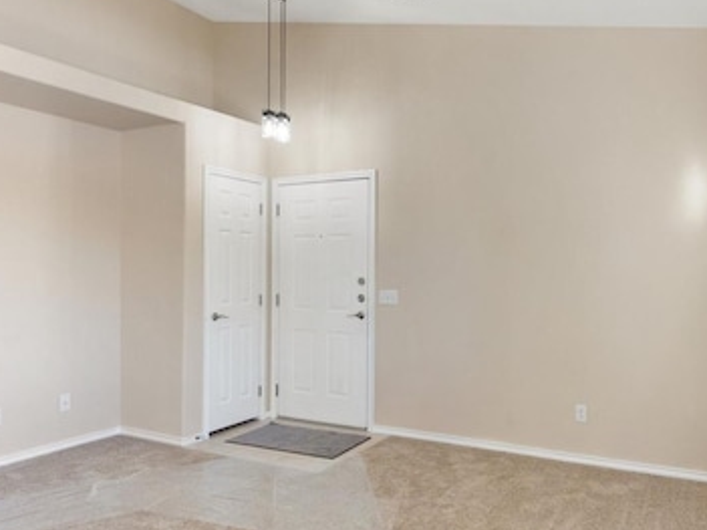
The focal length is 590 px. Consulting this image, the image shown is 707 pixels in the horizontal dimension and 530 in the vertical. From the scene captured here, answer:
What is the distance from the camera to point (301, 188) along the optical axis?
5117mm

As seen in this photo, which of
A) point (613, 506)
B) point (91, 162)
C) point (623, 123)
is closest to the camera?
point (613, 506)

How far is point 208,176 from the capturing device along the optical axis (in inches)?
184

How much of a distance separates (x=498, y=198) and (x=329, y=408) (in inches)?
87.0

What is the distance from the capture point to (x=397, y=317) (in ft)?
15.5

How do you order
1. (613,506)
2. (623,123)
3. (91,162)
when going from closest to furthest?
1. (613,506)
2. (623,123)
3. (91,162)

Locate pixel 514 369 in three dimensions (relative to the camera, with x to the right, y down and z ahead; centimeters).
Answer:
(119, 77, 428)

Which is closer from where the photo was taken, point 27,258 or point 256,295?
point 27,258

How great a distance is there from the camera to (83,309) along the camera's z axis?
4.59 metres

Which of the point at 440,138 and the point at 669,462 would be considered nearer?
the point at 669,462

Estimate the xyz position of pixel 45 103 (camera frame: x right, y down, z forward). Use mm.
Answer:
(-2017, -1059, 4071)

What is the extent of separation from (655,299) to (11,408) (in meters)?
4.40

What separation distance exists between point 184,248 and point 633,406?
133 inches

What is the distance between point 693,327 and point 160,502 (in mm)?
3463

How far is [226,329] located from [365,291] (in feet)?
3.81

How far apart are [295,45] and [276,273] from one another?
6.37ft

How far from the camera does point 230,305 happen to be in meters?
4.89

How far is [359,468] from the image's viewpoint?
3.96 meters

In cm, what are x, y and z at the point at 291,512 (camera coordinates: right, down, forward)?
(-33, 136, 326)

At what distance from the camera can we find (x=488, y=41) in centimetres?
436

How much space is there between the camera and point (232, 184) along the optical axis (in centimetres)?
493

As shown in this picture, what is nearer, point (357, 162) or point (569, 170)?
point (569, 170)

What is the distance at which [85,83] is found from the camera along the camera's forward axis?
386 cm
